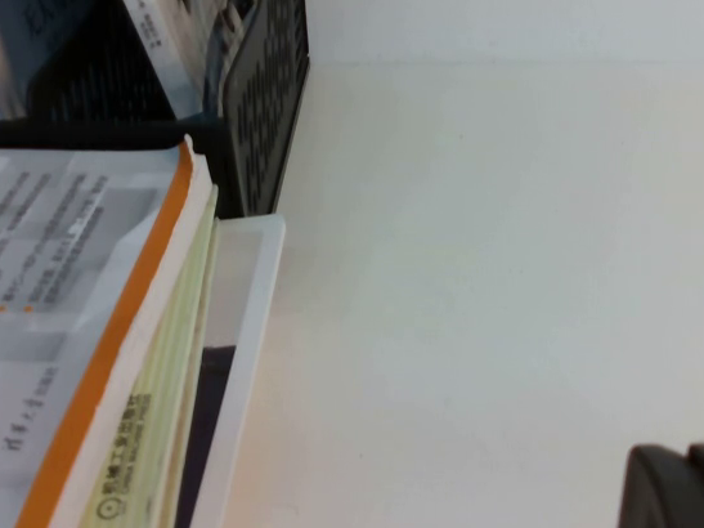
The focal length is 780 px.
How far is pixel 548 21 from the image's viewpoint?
0.529 m

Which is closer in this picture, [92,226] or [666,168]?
[92,226]

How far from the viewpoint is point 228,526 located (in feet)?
0.912

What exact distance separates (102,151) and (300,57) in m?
0.231

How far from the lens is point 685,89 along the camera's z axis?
51.2 centimetres

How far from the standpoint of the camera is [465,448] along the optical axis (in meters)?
0.299

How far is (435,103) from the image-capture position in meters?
0.516

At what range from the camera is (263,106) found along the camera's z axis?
39.6cm

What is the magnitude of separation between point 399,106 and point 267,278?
238 mm

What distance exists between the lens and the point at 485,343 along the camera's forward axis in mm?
343

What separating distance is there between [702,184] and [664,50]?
145mm

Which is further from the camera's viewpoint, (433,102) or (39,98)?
(433,102)

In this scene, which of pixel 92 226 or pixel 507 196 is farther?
pixel 507 196

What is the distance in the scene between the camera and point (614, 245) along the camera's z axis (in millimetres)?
392

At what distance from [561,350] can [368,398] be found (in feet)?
0.288

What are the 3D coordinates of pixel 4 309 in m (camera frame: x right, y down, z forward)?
(-0.109, 0.014, 0.249)

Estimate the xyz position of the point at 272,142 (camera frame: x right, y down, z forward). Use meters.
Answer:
(-0.043, -0.065, 0.425)

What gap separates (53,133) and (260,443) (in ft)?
0.495

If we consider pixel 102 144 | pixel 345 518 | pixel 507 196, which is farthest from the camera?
pixel 507 196

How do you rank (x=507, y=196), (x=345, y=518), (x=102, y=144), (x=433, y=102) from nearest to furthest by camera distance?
1. (x=345, y=518)
2. (x=102, y=144)
3. (x=507, y=196)
4. (x=433, y=102)

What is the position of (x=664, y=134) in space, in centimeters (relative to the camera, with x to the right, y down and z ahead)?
(18.8, -7.8, 47.1)

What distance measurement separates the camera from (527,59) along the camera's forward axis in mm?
548

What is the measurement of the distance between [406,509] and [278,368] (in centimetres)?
8.8
